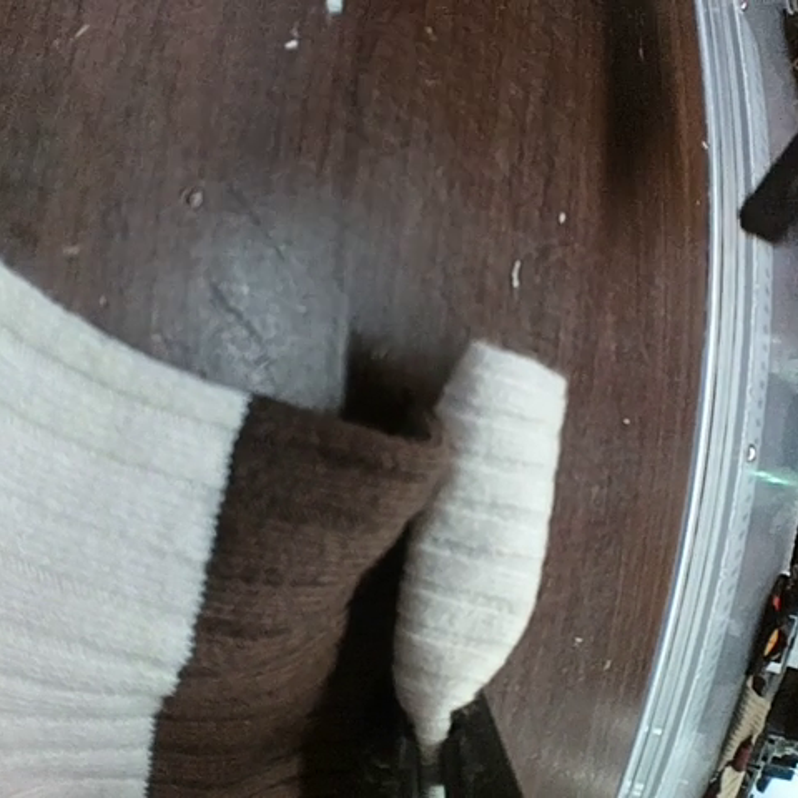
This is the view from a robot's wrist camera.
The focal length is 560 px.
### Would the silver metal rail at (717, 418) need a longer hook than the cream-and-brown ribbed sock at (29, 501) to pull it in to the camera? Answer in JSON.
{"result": "yes"}

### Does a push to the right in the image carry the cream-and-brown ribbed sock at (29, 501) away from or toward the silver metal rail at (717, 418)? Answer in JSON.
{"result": "toward"}

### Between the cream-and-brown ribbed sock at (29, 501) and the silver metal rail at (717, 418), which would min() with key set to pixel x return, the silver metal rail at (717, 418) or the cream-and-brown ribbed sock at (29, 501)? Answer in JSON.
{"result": "the cream-and-brown ribbed sock"}

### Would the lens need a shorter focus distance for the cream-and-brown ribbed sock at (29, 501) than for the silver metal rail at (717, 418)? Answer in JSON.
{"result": "yes"}

